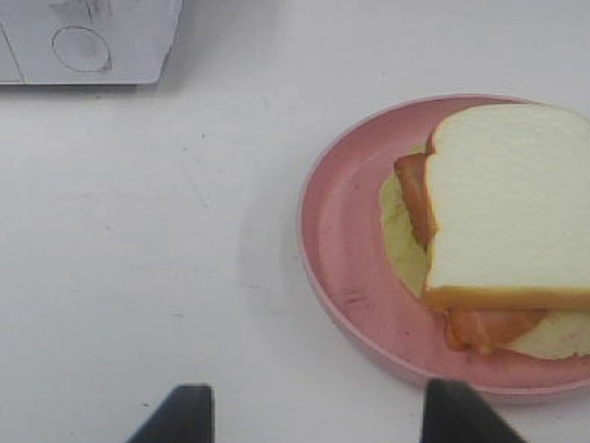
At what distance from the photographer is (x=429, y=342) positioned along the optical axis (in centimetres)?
39.8

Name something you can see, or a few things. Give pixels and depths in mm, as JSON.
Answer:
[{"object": "round pink plate", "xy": [339, 229], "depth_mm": 449}, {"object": "sandwich", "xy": [523, 215], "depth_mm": 393}]

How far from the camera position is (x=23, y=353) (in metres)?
0.416

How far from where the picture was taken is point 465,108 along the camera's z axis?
1.601 feet

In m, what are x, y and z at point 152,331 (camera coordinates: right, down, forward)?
(-0.078, 0.061, 0.422)

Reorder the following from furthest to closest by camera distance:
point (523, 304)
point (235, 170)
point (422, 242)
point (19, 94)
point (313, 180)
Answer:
point (19, 94), point (235, 170), point (313, 180), point (422, 242), point (523, 304)

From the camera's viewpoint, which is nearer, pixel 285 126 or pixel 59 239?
pixel 59 239

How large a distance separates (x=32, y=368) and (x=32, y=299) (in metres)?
0.046

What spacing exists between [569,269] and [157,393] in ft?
0.712

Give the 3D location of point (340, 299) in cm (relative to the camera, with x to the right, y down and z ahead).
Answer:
(2.5, 4.3, 42.0)

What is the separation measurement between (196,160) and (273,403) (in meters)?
0.186

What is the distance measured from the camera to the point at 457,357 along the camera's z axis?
391mm

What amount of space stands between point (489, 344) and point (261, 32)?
1.067 feet

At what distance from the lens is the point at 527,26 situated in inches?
23.29

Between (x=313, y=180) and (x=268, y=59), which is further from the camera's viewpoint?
(x=268, y=59)

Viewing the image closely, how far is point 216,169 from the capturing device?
19.75 inches

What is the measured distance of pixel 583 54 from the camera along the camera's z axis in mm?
567

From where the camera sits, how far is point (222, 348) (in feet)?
1.354
